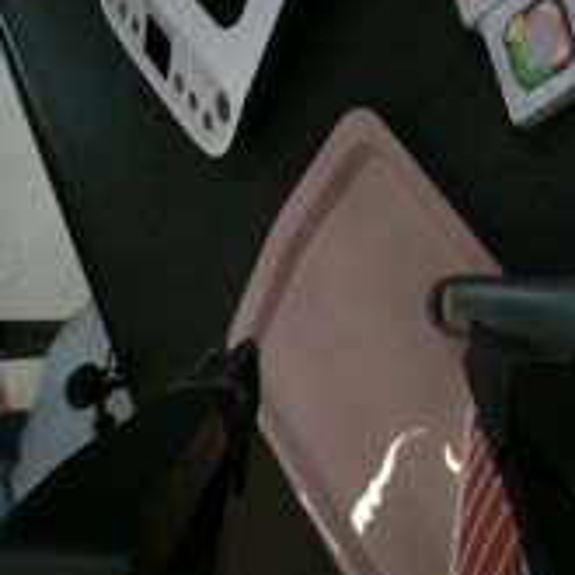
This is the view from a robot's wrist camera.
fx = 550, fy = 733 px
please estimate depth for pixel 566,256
23.5 centimeters.

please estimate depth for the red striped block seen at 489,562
22.1 centimeters.

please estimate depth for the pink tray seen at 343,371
30.9 centimeters.

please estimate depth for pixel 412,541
28.6 centimeters.

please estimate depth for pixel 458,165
26.5 centimeters.

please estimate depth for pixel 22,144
191.9 centimeters.

